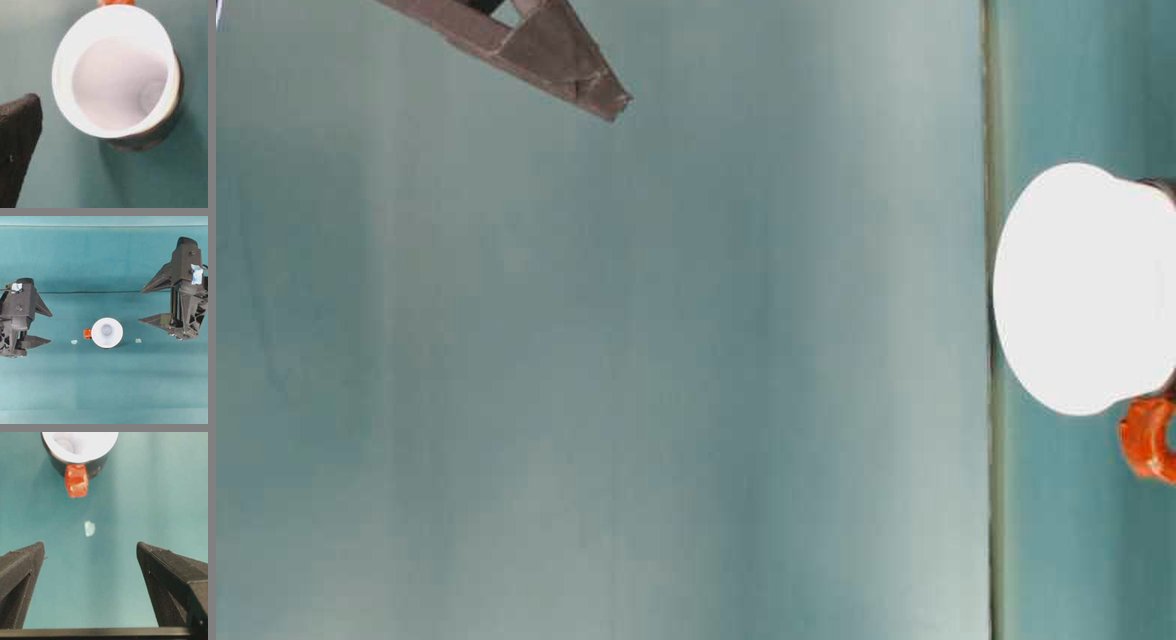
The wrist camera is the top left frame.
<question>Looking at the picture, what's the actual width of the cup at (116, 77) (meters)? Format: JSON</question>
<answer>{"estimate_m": 0.078}</answer>
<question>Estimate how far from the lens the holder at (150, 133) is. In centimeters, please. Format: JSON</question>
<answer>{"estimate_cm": 35.4}</answer>
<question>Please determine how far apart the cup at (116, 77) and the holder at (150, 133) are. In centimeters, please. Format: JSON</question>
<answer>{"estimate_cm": 5.1}</answer>
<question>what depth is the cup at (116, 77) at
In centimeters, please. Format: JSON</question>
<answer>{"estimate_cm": 37.9}</answer>
